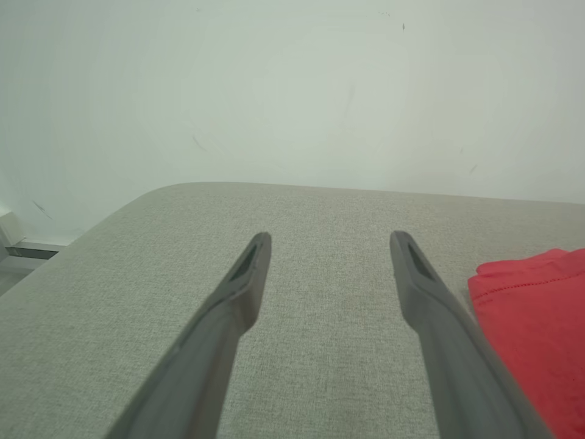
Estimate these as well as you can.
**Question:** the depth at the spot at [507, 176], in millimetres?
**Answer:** Around 576 millimetres.

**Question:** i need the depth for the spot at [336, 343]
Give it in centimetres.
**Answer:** Around 21.7 centimetres.

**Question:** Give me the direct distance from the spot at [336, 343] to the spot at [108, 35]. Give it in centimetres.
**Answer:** I get 70.7 centimetres.

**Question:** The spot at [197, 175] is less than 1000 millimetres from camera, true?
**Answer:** Yes.

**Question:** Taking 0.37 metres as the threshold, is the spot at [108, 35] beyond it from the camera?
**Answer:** Yes.

